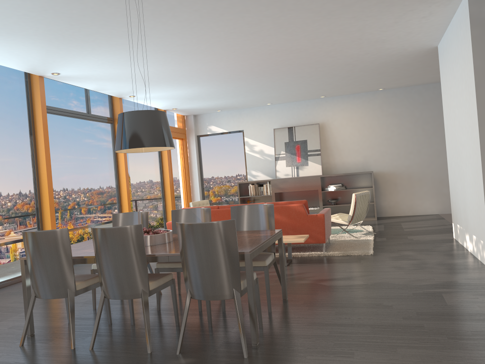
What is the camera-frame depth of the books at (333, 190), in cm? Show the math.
Opposite edges: (325, 190), (345, 188)
Actual span across the line of sight ~ 50.9 cm
Span in the image = sqrt((345 - 325)**2 + (190 - 188)**2) = 20 px
Focal length ~ 420 px
Depth = focal length * actual span / span in the image = 420 * 50.9 / 20 = 1068.9 cm
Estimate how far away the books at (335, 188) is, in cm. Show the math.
Opposite edges: (327, 188), (345, 188)
Actual span across the line of sight ~ 45.9 cm
Span in the image = 345 - 327 = 18 px
Depth = focal length * actual span / span in the image = 420 * 45.9 / 18 = 1071.0 cm
